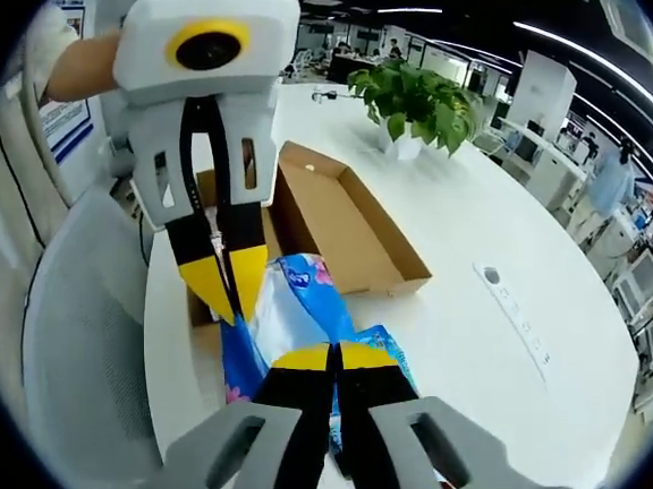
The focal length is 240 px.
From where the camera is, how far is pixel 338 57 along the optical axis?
2.383 metres

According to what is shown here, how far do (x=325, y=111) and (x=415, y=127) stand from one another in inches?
21.77

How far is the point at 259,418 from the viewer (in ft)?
0.170

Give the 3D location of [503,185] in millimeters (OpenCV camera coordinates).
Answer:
(632, -210, 662)

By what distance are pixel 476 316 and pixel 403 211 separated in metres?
0.262

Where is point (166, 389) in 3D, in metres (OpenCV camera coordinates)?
(-0.205, 0.186, 0.209)

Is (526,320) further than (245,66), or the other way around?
(526,320)

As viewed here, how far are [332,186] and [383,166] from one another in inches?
8.82

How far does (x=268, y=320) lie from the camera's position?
0.142m

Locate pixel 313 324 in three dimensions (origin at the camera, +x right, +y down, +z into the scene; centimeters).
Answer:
(-0.8, 4.9, 14.1)

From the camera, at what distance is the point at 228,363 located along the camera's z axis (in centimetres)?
12.8

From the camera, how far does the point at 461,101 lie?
46.3 cm

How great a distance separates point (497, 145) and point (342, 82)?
6.642 feet

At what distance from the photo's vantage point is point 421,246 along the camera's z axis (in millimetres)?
417

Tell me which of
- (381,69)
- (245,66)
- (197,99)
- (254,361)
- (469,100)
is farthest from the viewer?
(381,69)

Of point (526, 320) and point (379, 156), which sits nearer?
point (526, 320)

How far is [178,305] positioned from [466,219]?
599 millimetres

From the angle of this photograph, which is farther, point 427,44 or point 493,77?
point 427,44

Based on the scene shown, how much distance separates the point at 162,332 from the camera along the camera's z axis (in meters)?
0.261

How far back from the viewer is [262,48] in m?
0.063

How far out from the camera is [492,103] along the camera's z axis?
12.167 feet

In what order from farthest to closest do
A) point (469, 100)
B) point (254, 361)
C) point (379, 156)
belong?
point (379, 156) → point (469, 100) → point (254, 361)

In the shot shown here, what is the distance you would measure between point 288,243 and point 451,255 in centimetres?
29.9
